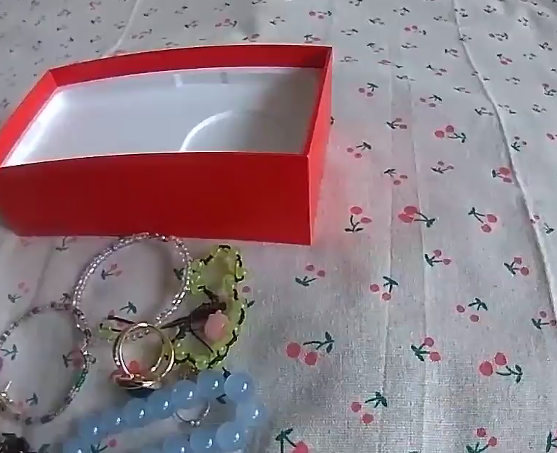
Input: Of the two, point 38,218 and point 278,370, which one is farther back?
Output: point 38,218
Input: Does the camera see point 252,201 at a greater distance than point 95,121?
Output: no
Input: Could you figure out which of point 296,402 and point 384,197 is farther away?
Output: point 384,197
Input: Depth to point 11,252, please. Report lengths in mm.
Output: 229
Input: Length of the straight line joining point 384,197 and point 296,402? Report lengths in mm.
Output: 116
